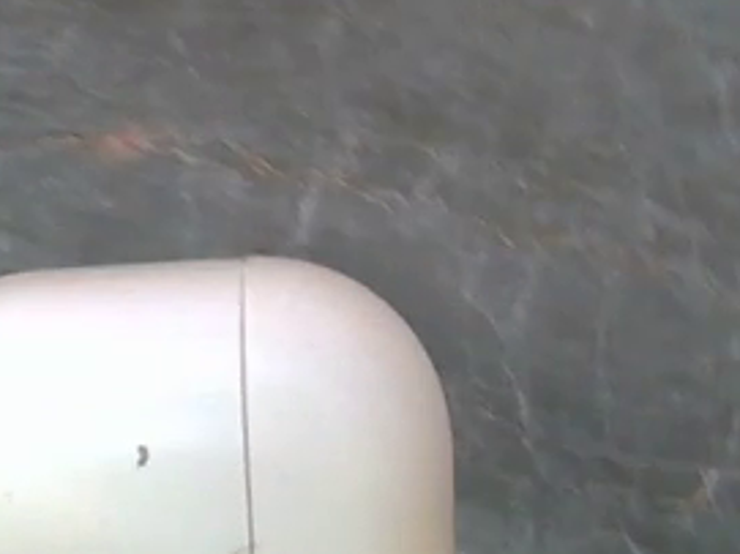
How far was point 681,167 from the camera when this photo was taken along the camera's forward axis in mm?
351

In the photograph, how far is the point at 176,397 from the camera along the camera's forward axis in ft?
0.230

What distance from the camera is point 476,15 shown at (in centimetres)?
36.1

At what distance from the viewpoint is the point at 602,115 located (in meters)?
0.354

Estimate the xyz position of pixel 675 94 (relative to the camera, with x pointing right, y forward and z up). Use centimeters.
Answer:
(9.6, 36.1, 5.9)

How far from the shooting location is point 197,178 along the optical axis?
0.325 meters

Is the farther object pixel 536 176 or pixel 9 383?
pixel 536 176

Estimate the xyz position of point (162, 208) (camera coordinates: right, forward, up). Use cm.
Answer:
(-6.3, 32.0, 2.1)

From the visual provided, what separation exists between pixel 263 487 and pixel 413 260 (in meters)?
0.257

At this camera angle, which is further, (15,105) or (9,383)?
(15,105)

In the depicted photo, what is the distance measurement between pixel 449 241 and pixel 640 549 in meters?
0.100

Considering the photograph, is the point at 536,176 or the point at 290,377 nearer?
the point at 290,377

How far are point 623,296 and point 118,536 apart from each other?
0.277 m

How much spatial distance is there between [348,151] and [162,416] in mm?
271

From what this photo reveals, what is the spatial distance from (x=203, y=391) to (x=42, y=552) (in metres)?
0.016

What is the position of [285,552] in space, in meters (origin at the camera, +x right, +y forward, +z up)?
(-0.006, 0.072, -0.018)

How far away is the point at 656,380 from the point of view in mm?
324

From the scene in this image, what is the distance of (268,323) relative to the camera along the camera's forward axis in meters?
0.073

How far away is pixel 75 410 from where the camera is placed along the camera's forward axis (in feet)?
0.230

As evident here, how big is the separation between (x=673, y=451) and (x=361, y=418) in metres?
0.262

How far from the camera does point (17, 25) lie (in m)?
0.335
